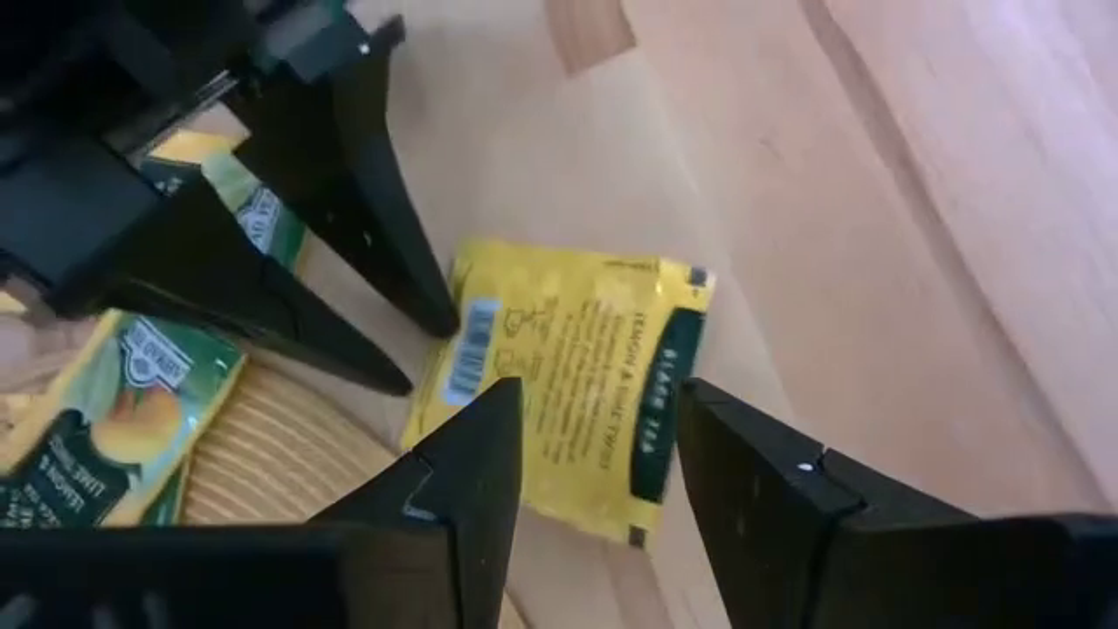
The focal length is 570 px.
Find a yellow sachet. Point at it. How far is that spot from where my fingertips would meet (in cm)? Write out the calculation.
Where the fingertips would meet: pixel (609, 410), depth ~ 10.9 cm
Yellow sachet: pixel (580, 320), depth ~ 14.4 cm
Ahead = object depth - fingertip depth = 14.4 - 10.9 = 3.5 cm
Right of the fingertips ~ -0.4 cm
Down from the fingertips ~ -1.7 cm
Total distance = sqrt(ahead**2 + right**2 + down**2) = sqrt(3.5**2 + (-0.4)**2 + (-1.7)**2) = 3.9 cm
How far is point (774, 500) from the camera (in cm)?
7.1
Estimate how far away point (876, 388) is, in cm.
13.0
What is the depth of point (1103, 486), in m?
0.115
